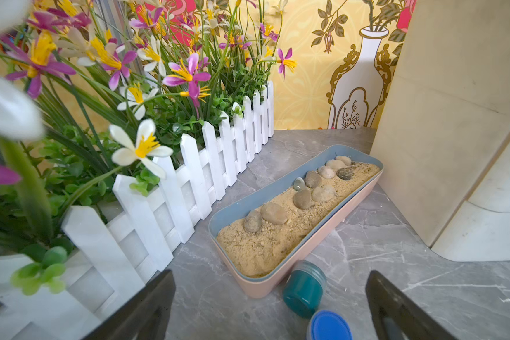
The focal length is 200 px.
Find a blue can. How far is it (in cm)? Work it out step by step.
Location: (328, 333)
Edges: (307, 330), (350, 330)
Apparent size = 350 − 307 = 43 px
Real size ≈ 3.3 cm
Distance = focal length × real size ÷ apparent size = 200 × 3.3 ÷ 43 = 15.3 cm
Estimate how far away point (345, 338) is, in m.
0.146
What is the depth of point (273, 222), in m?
0.233
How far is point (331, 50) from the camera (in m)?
0.450
